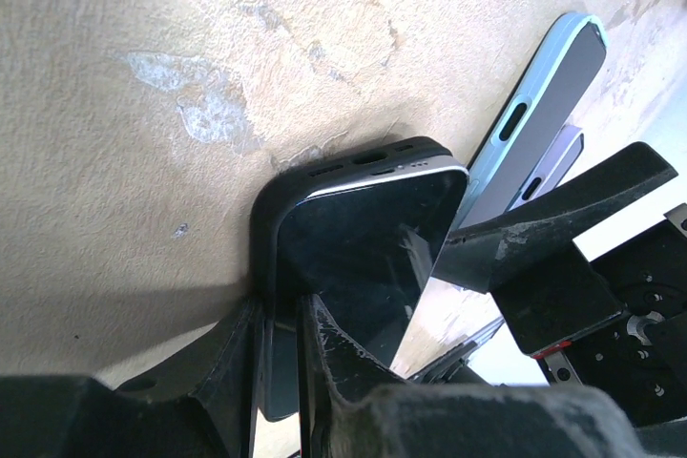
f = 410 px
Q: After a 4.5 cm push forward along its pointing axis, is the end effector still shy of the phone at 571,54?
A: Yes.
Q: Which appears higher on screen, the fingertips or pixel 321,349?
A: The fingertips.
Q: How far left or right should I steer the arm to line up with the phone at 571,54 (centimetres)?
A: right by 13.3
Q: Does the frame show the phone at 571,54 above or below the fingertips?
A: Above.
